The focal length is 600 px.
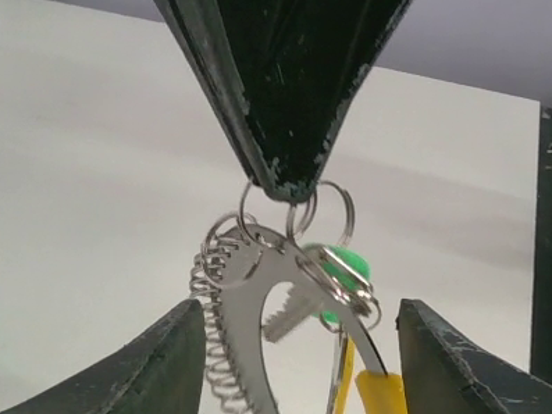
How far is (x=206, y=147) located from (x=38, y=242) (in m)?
0.17

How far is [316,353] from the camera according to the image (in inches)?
14.07

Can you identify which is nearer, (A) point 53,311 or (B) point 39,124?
(A) point 53,311

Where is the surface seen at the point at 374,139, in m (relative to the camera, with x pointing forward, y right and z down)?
(0.558, 0.092, -0.062)

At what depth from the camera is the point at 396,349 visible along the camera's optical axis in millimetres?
361

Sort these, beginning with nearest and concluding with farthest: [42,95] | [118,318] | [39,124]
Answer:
[118,318]
[39,124]
[42,95]

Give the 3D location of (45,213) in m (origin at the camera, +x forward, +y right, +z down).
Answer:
(0.454, -0.170, 0.005)

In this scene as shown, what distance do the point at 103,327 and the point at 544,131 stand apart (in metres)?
0.47

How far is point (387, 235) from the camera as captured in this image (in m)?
0.45

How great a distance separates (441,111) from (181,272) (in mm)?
336

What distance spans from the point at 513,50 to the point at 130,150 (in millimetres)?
445

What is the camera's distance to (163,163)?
1.678ft

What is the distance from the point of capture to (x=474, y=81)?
28.09 inches

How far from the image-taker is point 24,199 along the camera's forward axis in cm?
46.7

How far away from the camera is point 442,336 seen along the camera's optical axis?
0.11 metres

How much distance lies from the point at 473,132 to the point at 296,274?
465 millimetres

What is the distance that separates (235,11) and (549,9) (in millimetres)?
631

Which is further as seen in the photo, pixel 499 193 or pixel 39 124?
pixel 39 124

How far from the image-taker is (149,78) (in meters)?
0.63

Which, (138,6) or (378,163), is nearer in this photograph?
(378,163)

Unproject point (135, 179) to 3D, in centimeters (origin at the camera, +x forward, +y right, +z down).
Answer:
(49.3, -11.2, -2.1)

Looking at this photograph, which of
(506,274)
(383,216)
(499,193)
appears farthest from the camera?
(499,193)

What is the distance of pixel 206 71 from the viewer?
0.13 metres
